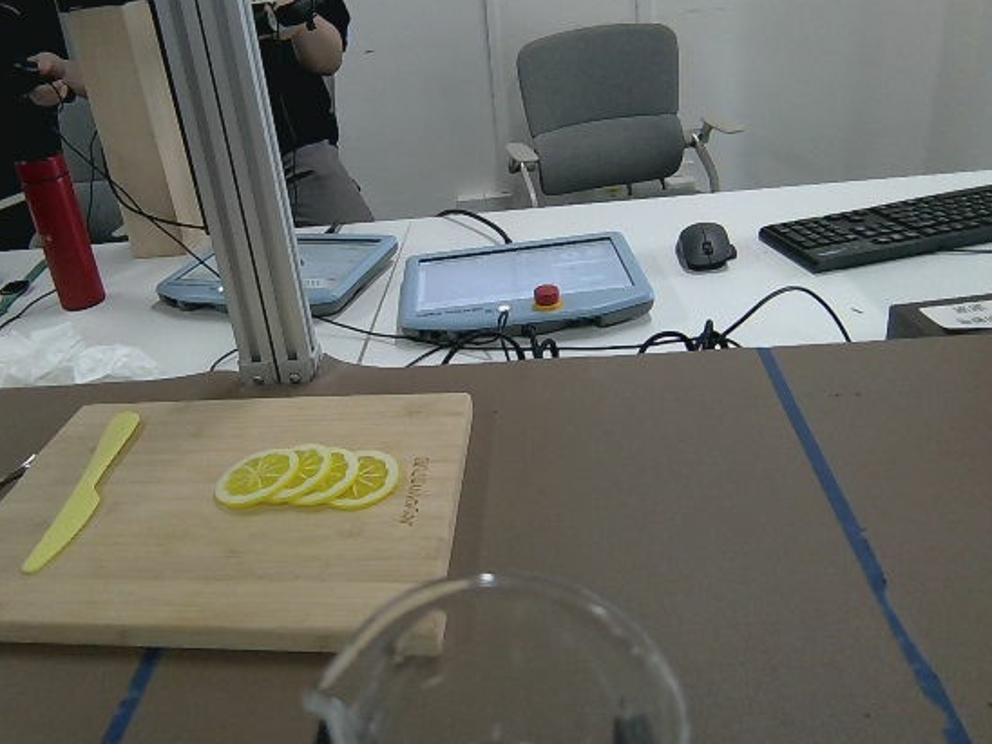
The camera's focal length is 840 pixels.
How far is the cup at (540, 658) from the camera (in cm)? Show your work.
Actual span ≈ 16.7 cm
Edges: (333, 658), (663, 658)
Span in the image = 663 - 333 = 330 px
Distance from the camera = focal length * actual span / span in the image = 840 * 16.7 / 330 = 42.5 cm
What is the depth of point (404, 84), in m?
2.520
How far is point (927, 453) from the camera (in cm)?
54.0
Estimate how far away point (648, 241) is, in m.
1.183
